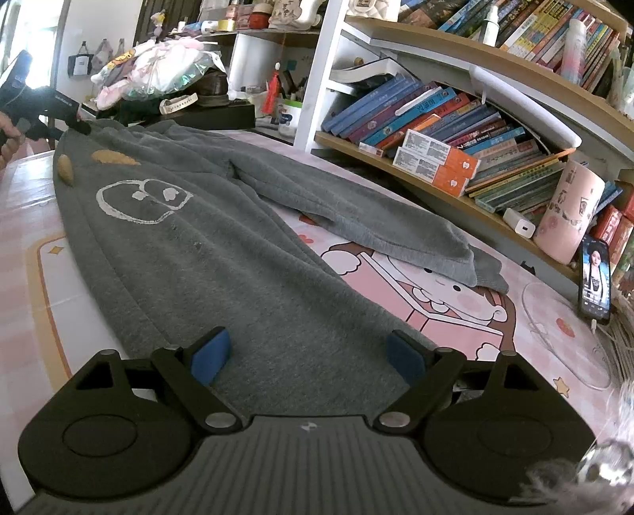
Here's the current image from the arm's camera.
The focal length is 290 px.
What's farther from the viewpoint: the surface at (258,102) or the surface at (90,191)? the surface at (258,102)
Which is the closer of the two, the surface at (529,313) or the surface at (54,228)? the surface at (54,228)
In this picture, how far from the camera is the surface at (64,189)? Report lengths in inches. roughly 9.6 in
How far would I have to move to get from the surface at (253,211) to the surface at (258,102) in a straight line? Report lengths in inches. roughly 25.4 in
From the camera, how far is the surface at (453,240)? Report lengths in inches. roughly 12.2 in
